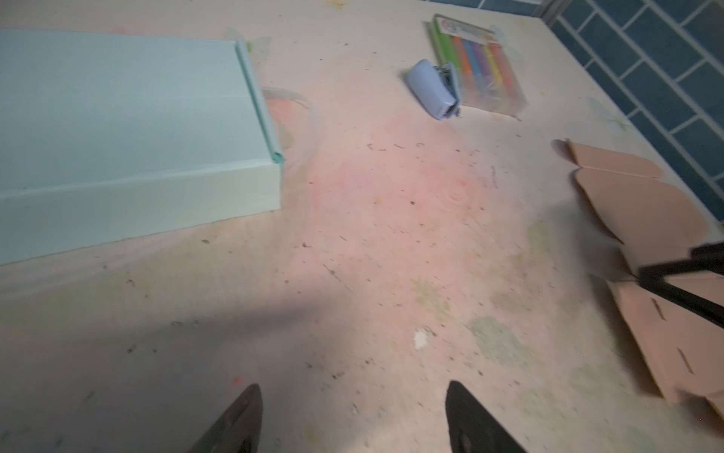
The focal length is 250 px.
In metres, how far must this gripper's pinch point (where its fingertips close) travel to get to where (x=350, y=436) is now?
0.07

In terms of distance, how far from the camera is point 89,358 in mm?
126

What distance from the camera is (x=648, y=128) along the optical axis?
46.6 cm

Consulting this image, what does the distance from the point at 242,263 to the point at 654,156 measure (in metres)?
0.62

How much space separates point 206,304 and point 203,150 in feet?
0.27

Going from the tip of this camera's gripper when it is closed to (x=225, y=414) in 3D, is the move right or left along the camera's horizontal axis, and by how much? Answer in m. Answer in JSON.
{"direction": "left", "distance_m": 0.062}

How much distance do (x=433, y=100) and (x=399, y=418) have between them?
274 mm

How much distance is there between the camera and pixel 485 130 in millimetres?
300

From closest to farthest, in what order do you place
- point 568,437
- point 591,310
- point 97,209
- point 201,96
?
point 97,209 → point 201,96 → point 568,437 → point 591,310

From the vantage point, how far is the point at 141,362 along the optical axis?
0.431ft

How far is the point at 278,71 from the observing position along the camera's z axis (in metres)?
0.24

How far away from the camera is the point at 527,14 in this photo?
54.0 cm

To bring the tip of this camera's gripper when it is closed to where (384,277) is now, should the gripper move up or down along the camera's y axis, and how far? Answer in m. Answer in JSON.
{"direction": "up", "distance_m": 0.030}

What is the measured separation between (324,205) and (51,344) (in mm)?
164

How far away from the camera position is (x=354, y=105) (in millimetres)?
253

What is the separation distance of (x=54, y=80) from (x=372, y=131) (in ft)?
0.69

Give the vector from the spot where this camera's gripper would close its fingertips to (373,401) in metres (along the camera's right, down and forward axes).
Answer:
(0.014, 0.036, 0.059)

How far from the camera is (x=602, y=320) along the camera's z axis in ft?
0.76

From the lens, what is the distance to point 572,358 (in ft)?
0.68

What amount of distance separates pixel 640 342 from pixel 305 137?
0.34 meters

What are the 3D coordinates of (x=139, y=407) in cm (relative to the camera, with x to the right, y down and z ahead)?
(-10.4, 7.3, 12.4)

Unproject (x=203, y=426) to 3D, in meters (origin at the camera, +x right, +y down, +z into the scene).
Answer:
(-0.075, 0.084, 0.128)

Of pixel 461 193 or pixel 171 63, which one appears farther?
pixel 461 193

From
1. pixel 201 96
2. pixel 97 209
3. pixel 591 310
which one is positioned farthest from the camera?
pixel 591 310

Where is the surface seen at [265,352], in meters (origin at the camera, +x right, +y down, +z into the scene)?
(-0.051, 0.057, 0.148)

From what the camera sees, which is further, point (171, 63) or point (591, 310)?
point (591, 310)

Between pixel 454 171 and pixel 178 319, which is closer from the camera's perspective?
pixel 178 319
